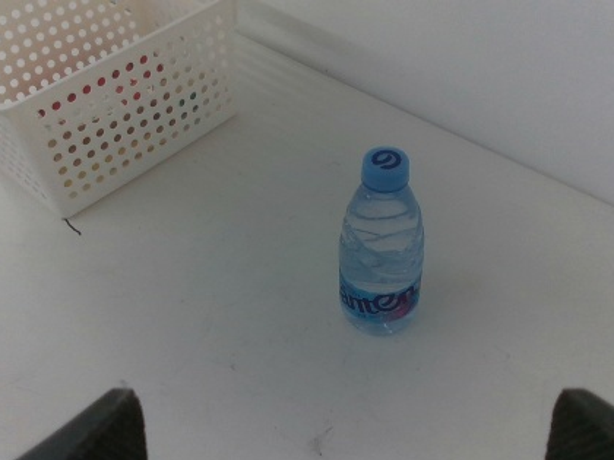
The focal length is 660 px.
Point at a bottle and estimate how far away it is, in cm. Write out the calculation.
Location: (383, 225)
Edges: (339, 240), (423, 240)
Span in the image = 423 − 339 = 84 px
Physical span ≈ 5.9 cm
Depth = focal length × physical span ÷ span in the image = 660 × 5.9 ÷ 84 = 46.4 cm
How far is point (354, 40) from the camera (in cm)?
72.7
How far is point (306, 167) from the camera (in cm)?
67.1
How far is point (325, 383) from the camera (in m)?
0.515
